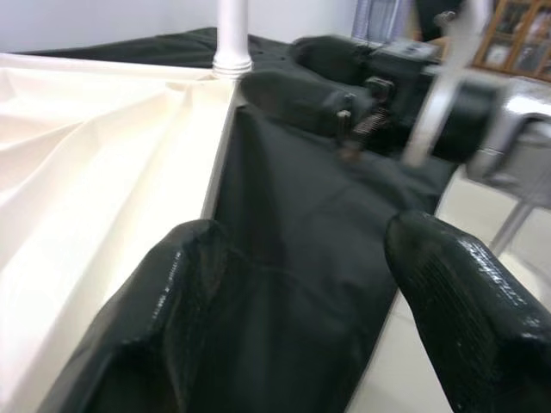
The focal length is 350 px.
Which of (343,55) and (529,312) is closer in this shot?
(529,312)

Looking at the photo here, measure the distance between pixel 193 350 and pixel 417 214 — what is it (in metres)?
0.06

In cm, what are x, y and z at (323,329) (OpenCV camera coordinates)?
(2.5, 7.2, 20.1)

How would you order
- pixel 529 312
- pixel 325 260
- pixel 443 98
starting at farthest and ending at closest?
pixel 325 260
pixel 443 98
pixel 529 312

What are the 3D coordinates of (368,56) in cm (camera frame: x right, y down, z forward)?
(5.1, -8.7, 20.2)

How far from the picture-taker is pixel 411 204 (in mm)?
311

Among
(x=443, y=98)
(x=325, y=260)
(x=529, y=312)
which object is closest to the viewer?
(x=529, y=312)

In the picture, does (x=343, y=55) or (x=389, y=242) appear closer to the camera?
(x=389, y=242)

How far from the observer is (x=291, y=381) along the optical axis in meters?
0.17

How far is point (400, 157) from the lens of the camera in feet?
0.66

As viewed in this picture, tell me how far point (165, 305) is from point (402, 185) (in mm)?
308

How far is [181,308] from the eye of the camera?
0.06 m

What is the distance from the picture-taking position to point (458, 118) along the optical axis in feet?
0.59

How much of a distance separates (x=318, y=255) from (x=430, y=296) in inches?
6.87

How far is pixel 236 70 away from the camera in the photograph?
410 mm

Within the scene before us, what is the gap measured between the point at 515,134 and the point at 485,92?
0.088ft

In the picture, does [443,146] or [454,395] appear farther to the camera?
[443,146]

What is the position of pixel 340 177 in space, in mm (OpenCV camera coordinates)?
(58, -27, 334)

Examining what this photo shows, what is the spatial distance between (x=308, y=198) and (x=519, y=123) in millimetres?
167

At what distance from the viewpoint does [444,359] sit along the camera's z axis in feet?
0.22

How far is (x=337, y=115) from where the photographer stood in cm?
18.4

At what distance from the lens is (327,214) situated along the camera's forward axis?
11.29 inches

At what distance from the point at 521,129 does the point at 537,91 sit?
0.069ft
